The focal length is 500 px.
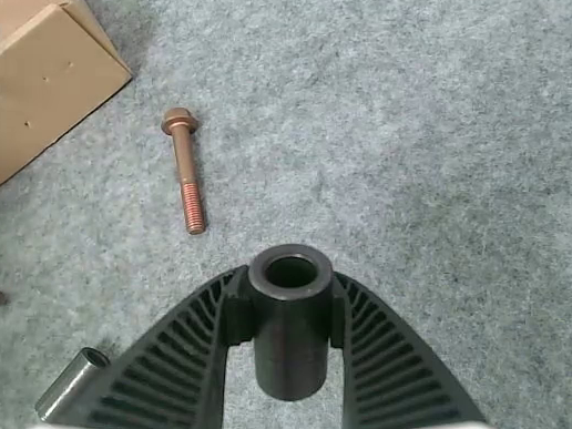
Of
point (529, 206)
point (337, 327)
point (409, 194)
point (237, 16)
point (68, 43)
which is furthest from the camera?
point (237, 16)

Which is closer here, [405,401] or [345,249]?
[405,401]

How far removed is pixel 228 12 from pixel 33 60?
0.395ft

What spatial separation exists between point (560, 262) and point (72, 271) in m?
0.252

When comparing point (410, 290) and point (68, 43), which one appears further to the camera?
point (68, 43)

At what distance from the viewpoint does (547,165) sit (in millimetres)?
221

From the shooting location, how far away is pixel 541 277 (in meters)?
0.206

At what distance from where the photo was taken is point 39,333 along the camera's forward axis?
0.285 m

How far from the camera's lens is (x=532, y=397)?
192mm

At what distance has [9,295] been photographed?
30.3 centimetres

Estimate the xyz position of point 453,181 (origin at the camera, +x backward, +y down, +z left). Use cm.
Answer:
(-23.4, -1.6, -8.0)

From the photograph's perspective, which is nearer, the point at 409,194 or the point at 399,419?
the point at 399,419

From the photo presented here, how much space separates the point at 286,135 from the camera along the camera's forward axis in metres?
0.278

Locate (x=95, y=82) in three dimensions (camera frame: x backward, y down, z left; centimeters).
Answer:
(-32.1, -8.3, 11.9)

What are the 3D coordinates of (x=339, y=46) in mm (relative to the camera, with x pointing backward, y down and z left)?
(-287, -98, -31)

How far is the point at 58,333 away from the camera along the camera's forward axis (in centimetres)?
28.1

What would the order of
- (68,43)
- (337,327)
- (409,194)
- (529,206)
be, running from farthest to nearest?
(68,43)
(409,194)
(529,206)
(337,327)

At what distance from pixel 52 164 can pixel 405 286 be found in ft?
0.786

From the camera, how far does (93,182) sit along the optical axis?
0.315 meters

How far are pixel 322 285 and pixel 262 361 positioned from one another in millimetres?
30

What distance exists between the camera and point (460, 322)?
0.693 feet

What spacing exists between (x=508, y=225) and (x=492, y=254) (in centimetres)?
1.5

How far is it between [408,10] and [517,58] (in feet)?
0.228
